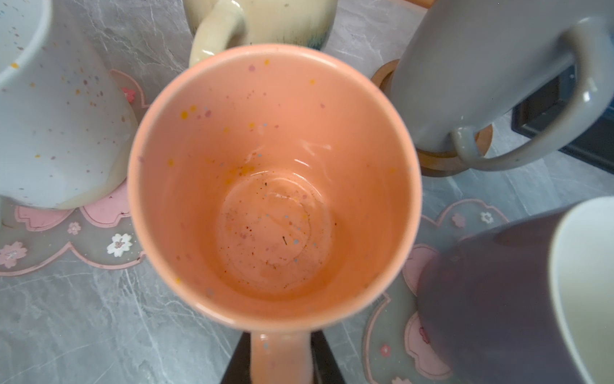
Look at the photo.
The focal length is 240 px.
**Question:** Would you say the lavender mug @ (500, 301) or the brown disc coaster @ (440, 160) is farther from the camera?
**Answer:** The brown disc coaster

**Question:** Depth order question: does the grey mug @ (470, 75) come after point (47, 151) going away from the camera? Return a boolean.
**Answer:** True

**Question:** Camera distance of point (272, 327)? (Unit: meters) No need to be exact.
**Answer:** 0.06 meters

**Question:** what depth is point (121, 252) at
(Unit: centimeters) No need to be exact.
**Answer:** 15 centimeters

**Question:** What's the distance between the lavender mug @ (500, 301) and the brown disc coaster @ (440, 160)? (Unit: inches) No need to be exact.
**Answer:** 5 inches

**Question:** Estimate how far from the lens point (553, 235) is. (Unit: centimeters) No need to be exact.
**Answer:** 10 centimeters

